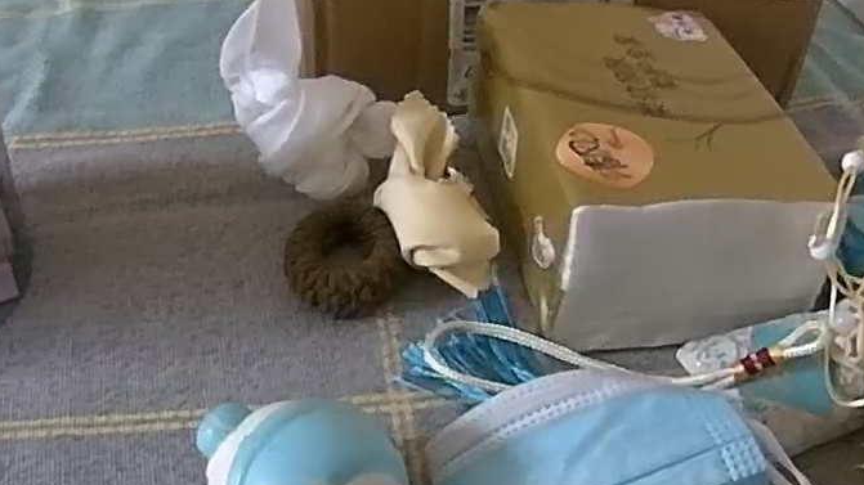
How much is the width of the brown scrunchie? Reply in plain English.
It measures about 3.8 centimeters.
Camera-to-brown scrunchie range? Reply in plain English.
30.1 centimeters or so.
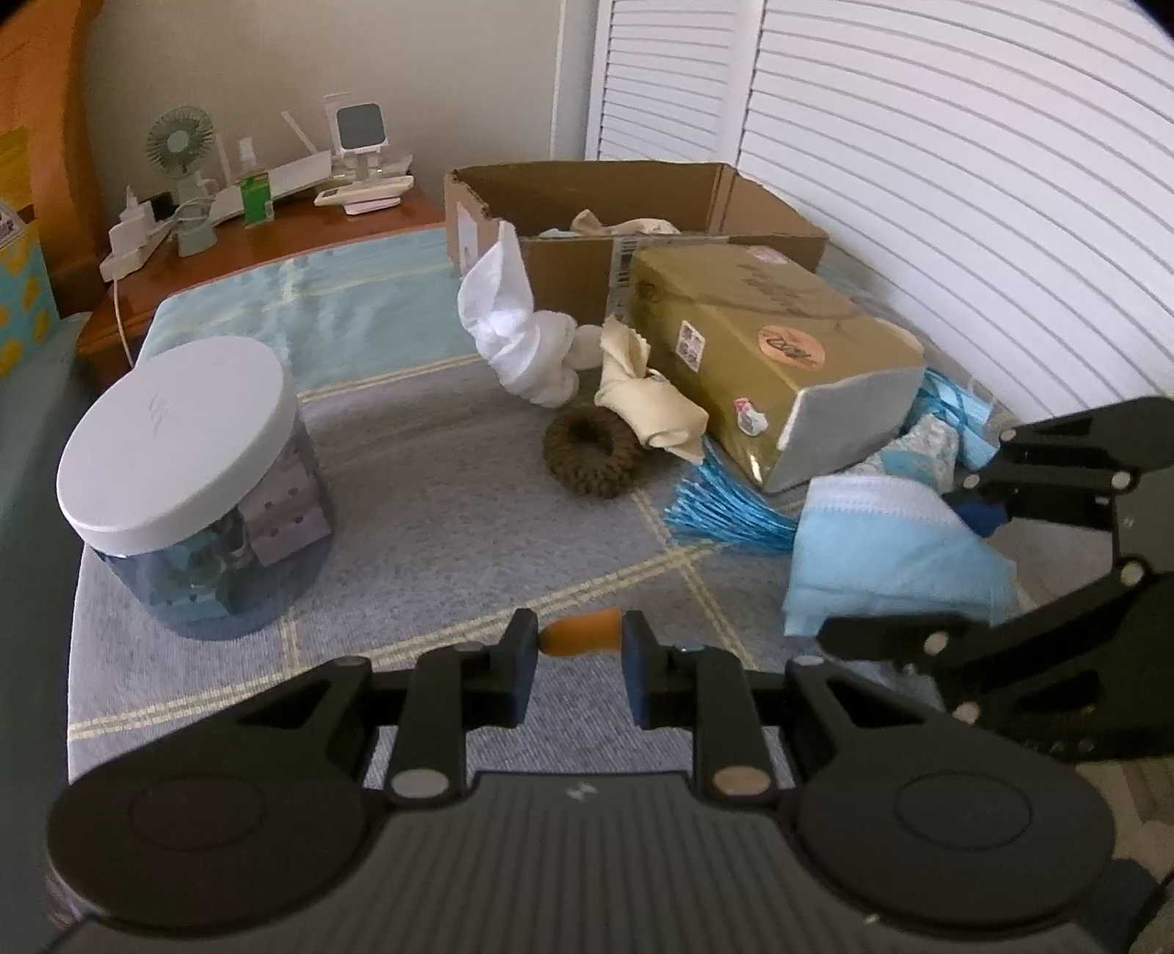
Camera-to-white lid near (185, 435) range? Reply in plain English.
13.8 centimeters or so.
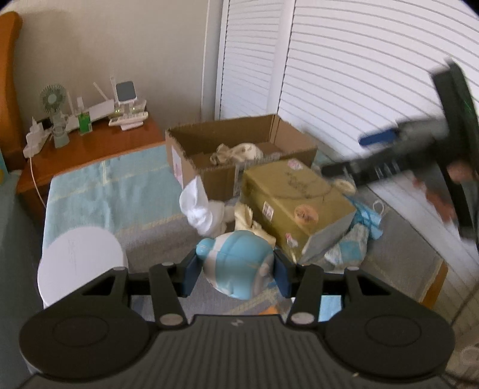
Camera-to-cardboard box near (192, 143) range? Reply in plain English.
37.9 centimeters or so.
